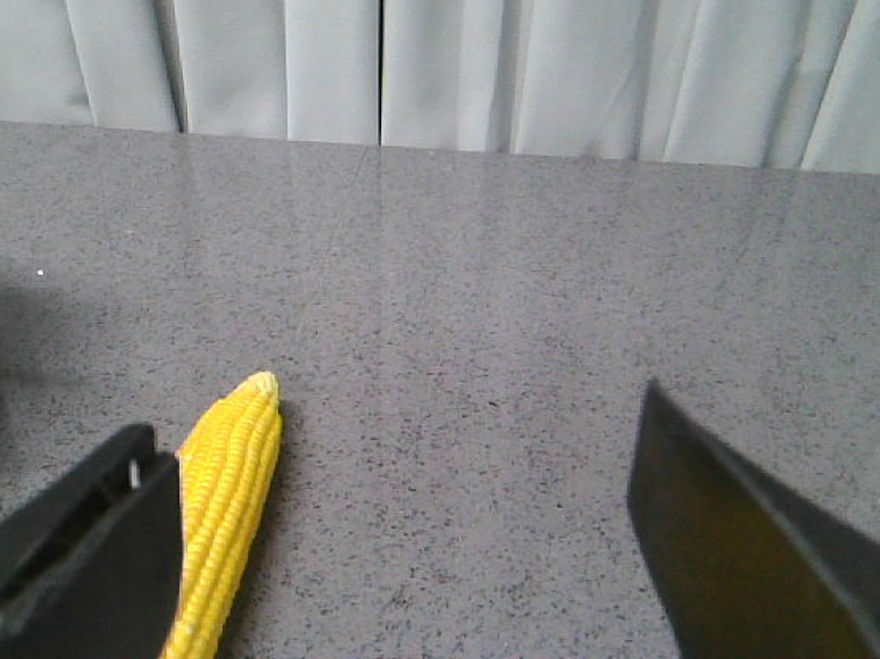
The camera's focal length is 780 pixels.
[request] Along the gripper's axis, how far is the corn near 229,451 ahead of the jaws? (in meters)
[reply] That'd be 0.195 m.
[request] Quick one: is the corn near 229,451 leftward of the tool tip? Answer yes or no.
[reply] Yes.
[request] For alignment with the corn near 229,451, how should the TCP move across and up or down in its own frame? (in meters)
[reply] The gripper should go 0.073 m left and 0.129 m down.
